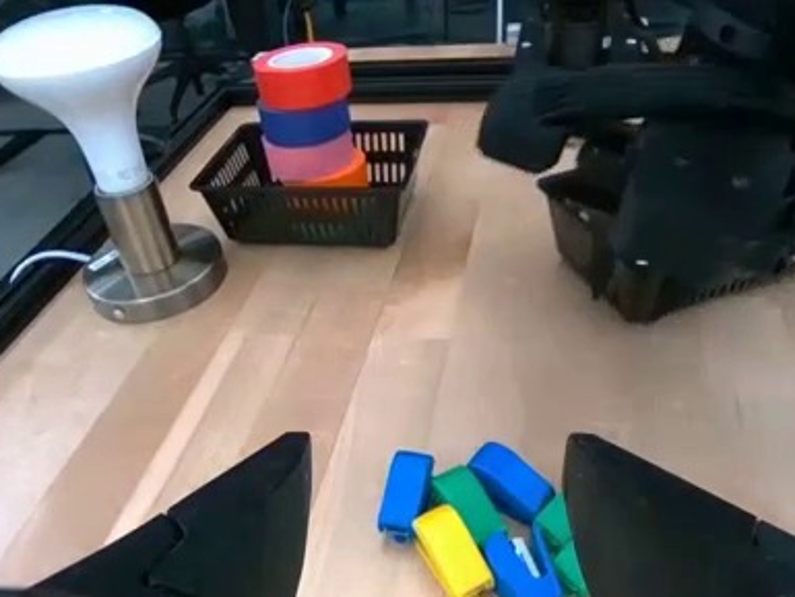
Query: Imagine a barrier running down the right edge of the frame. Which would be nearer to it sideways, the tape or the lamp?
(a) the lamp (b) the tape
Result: b
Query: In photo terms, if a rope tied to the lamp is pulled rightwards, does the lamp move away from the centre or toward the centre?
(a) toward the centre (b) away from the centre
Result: a
